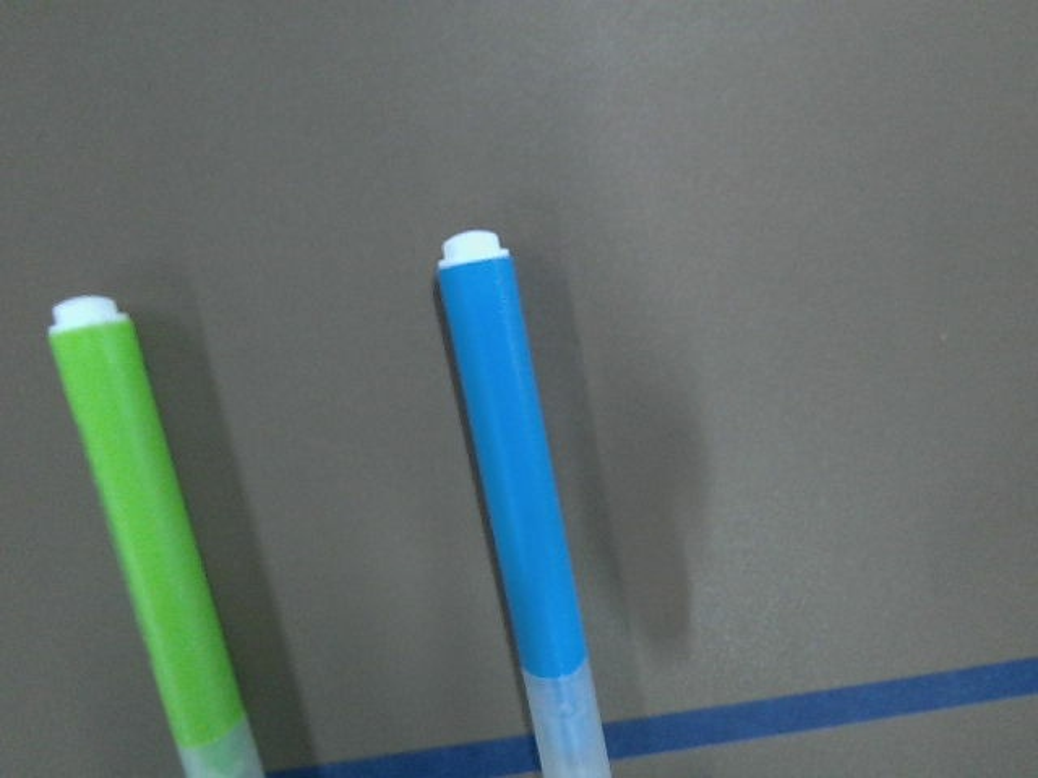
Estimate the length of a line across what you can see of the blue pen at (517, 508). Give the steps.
Actual size ~ 1.5 cm
Endpoints: (490, 514), (557, 500)
Size in pixels = sqrt((557 - 490)**2 + (514 - 500)**2) = 68 px
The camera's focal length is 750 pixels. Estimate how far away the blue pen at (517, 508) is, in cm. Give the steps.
Depth = focal length * actual size / size in pixels = 750 * 1.5 / 68 = 16.5 cm
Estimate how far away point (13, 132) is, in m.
0.156
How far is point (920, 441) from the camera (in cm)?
17.8
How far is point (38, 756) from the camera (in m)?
0.173
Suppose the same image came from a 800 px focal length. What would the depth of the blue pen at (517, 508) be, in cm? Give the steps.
Depth = focal length * actual size / size in pixels = 800 * 1.5 / 68 = 17.6 cm
